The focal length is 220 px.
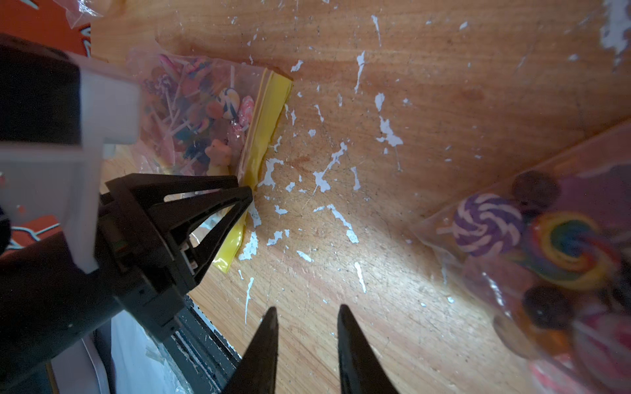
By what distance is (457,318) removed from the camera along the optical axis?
0.12 meters

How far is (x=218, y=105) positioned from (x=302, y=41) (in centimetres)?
9.6

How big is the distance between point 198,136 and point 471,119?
22.1 cm

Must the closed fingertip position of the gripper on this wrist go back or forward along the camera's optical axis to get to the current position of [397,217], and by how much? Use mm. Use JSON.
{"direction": "forward", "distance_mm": 39}

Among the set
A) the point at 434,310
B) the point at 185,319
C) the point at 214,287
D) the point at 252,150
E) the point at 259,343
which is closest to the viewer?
the point at 259,343

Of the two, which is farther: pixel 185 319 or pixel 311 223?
pixel 185 319

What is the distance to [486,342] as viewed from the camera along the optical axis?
0.372 feet

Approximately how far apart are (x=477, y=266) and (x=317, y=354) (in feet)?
0.45

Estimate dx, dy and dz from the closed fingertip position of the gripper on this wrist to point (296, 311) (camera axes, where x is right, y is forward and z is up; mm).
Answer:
(-11, 91, -43)

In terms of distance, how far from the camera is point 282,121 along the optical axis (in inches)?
7.15

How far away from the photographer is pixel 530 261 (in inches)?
3.41

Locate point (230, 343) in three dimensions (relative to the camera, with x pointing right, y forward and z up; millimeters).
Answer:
(-87, 246, -158)

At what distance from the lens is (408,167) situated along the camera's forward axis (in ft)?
0.42

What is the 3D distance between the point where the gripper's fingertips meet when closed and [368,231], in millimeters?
69

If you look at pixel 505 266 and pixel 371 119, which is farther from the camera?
pixel 371 119

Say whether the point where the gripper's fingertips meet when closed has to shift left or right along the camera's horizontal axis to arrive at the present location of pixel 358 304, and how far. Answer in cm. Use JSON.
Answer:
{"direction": "right", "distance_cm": 3.4}

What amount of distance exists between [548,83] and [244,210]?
8.09 inches

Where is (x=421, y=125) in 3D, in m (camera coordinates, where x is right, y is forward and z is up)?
(0.063, 0.124, 0.035)

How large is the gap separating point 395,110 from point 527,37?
5.9 centimetres

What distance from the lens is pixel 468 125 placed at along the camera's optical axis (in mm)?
112

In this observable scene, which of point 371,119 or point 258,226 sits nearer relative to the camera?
point 371,119

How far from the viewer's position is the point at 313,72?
16.2 centimetres

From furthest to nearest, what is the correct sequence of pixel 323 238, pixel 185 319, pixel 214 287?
pixel 185 319 → pixel 214 287 → pixel 323 238

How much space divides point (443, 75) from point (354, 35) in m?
0.06

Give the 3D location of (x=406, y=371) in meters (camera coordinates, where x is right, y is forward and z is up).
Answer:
(0.061, 0.137, -0.105)

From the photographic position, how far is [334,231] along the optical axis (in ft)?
0.53

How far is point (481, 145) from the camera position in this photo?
4.31 inches
